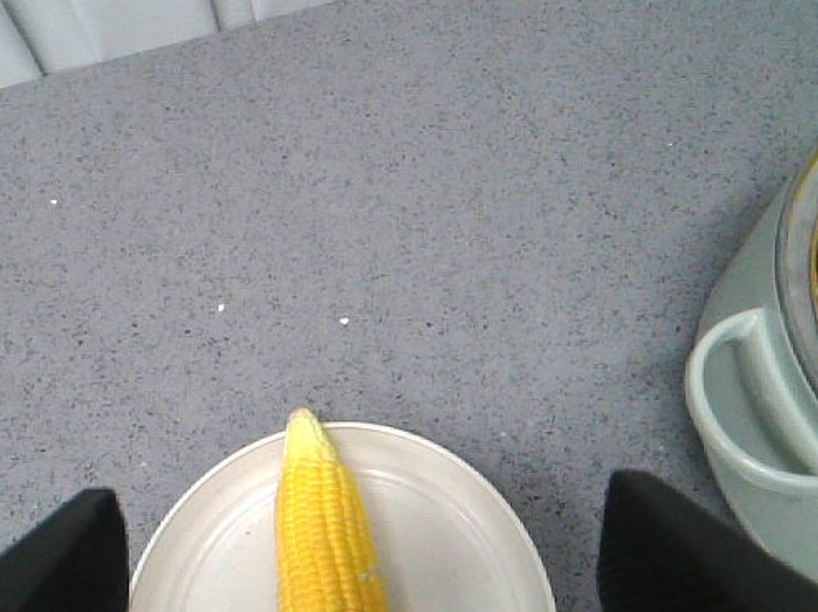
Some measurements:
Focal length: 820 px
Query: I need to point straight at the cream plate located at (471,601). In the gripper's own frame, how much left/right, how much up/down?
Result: 5.6cm right / 18.8cm down
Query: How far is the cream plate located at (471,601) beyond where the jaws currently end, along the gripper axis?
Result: 20.9cm
